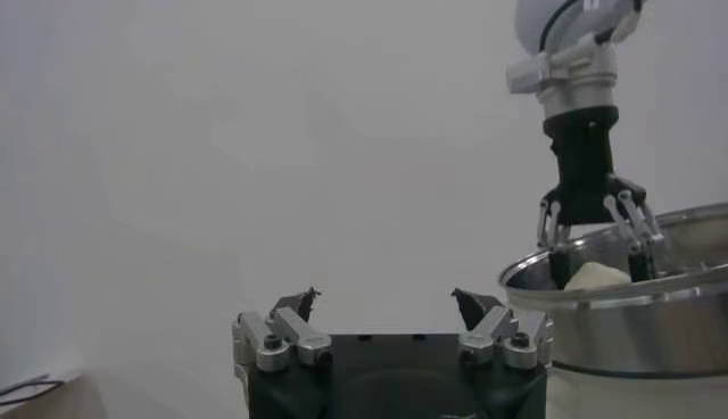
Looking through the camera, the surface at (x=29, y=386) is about 59.5 cm away.
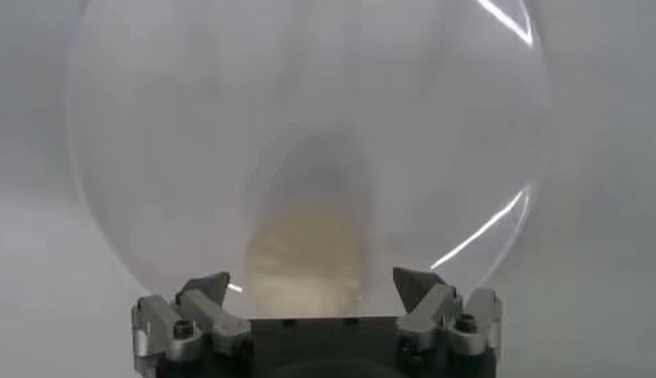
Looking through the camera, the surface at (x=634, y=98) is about 33.6 cm away.
